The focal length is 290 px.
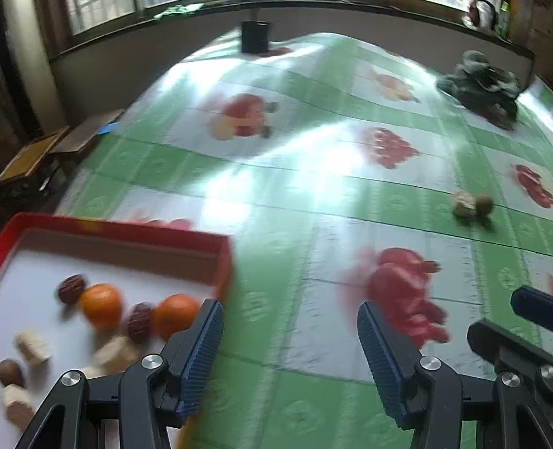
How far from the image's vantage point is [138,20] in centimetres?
119.8

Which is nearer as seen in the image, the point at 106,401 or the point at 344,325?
the point at 106,401

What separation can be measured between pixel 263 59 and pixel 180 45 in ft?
3.64

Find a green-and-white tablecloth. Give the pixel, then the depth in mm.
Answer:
(293,193), 273 mm

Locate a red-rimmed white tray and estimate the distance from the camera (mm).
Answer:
(113, 229), 218 mm

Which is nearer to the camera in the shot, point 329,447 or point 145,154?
point 329,447

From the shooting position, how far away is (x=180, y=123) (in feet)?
1.10

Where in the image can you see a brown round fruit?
[10,372]

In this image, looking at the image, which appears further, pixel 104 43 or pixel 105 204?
pixel 104 43

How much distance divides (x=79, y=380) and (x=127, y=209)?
0.24 metres

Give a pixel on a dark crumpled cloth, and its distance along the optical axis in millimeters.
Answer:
[481,87], 397 millimeters

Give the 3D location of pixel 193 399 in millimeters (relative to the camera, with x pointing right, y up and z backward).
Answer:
(-26, -52, -74)

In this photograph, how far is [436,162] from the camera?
0.30 m

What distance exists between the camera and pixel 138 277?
207 millimetres

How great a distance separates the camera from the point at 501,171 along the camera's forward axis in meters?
0.29

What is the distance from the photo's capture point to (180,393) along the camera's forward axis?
6.9 centimetres

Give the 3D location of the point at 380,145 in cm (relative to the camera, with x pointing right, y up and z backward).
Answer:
(12.3, 9.6, -32.4)

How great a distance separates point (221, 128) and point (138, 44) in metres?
1.39

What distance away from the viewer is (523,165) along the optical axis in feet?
1.00

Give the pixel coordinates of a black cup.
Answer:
(255,36)

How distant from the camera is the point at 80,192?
0.28 m

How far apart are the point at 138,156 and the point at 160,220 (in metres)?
0.10
